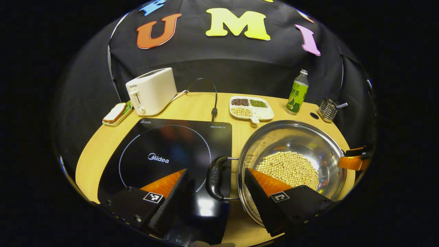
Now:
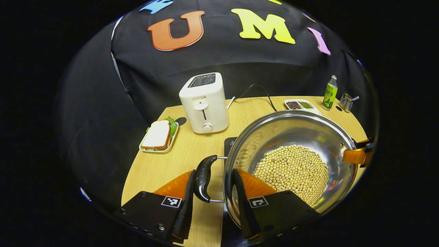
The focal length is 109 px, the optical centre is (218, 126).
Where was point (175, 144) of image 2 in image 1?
[123, 121]
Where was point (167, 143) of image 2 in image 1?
[117, 119]
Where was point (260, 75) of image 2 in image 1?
[220, 71]
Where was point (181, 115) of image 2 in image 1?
hidden
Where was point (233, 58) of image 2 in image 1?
[195, 54]
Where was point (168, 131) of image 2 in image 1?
[121, 110]
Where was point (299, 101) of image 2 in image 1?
[252, 99]
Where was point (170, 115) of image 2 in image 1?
hidden
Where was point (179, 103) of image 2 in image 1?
hidden
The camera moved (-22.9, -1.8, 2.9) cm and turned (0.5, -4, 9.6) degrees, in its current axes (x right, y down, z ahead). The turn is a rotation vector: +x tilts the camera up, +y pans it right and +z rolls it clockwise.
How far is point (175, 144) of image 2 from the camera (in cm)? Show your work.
Same point in image 1: (123, 121)
Lens distortion: too large to triangulate
Depth: about 31.4 cm
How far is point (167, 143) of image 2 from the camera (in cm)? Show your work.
Same point in image 1: (117, 119)
Lens distortion: too large to triangulate
Depth: about 29.2 cm
